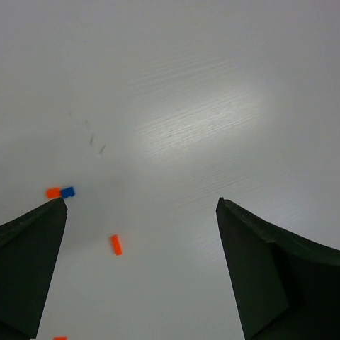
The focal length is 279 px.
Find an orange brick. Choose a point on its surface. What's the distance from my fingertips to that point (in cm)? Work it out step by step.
Where the fingertips would meet: pixel (140, 204), depth ≈ 14.9 cm
Orange brick: pixel (115, 244), depth ≈ 35.4 cm
Ahead = object depth − fingertip depth = 35.4 − 14.9 = 20.5 cm
Right of the fingertips ≈ -4.1 cm
Down from the fingertips ≈ 7.6 cm
Total distance = √(ahead² + right² + down²) = √(20.5² + (-4.1)² + 7.6²) = 22.2 cm
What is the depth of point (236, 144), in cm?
37.0
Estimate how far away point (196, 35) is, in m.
0.350
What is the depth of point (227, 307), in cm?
38.7
